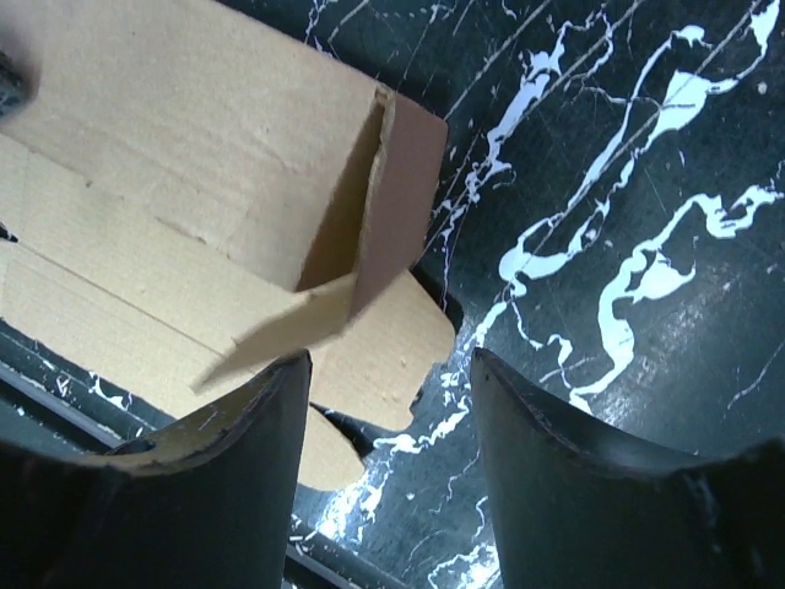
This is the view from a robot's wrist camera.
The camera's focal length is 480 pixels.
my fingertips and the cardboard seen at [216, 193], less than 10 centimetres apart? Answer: Yes.
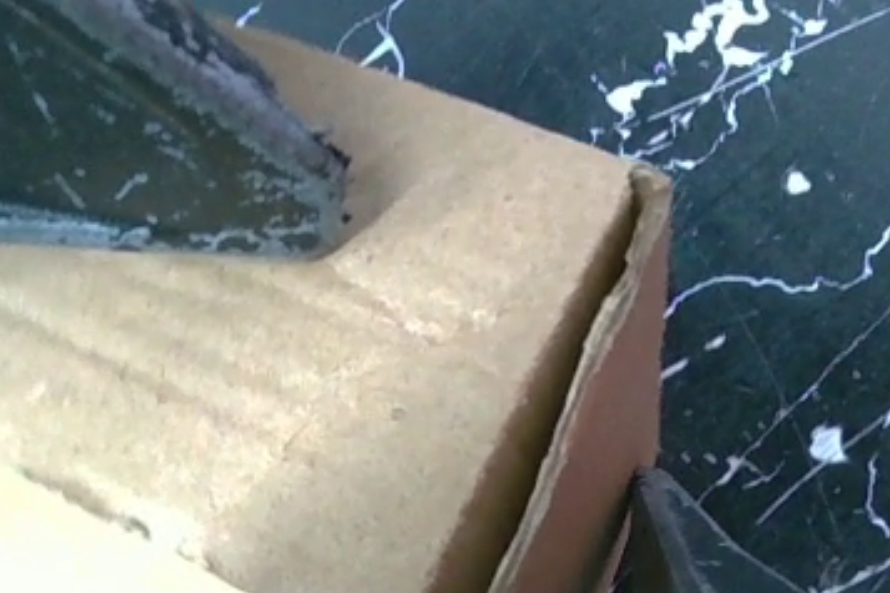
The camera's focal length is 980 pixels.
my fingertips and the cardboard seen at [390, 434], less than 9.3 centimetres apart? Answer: Yes.
